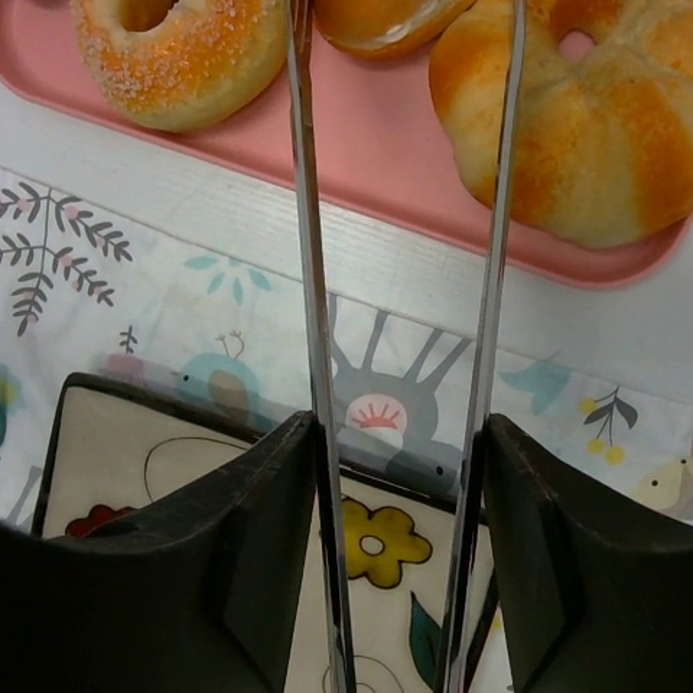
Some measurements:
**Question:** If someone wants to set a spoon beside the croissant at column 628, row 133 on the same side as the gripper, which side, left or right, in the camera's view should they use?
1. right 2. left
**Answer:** 2

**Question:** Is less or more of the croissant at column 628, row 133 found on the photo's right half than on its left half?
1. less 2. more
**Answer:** 2

